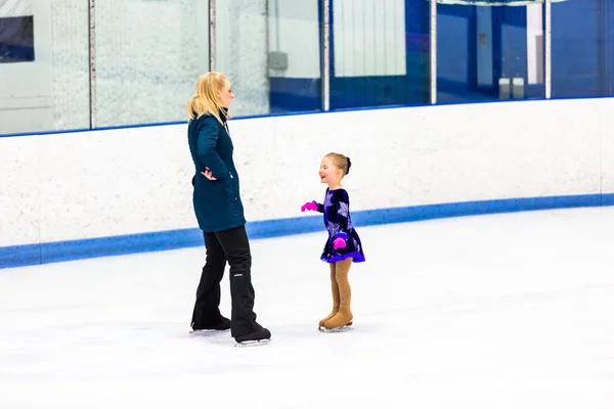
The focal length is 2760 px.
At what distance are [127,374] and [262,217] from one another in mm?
8408

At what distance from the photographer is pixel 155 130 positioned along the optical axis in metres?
18.5

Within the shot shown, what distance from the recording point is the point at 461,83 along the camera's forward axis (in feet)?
74.1

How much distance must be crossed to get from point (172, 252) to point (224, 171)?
256 inches

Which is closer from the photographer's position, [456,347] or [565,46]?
[456,347]

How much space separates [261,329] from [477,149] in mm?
9867

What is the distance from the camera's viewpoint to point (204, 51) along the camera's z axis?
19781 millimetres

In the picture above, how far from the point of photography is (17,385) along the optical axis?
1102 centimetres

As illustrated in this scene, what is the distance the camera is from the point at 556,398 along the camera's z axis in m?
10.3

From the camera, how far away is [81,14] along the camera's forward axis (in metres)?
18.3

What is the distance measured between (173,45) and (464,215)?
3641mm

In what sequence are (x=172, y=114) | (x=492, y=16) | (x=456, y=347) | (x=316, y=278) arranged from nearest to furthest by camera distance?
1. (x=456, y=347)
2. (x=316, y=278)
3. (x=172, y=114)
4. (x=492, y=16)

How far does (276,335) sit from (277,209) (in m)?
7.00

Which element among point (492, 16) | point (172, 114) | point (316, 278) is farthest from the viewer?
point (492, 16)

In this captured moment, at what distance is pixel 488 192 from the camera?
22.3 m

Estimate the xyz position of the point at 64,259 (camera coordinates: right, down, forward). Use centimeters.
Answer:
(-155, 35, 1769)

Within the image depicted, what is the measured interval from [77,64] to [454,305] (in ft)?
15.7

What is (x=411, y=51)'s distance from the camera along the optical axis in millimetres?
22094

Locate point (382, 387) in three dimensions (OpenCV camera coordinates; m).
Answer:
(0.29, 0.71, 10.74)

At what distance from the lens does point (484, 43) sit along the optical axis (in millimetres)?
22812

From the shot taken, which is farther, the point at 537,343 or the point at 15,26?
the point at 15,26

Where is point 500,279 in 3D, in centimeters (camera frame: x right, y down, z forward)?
(113, 44, 1603)

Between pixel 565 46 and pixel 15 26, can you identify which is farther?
pixel 565 46
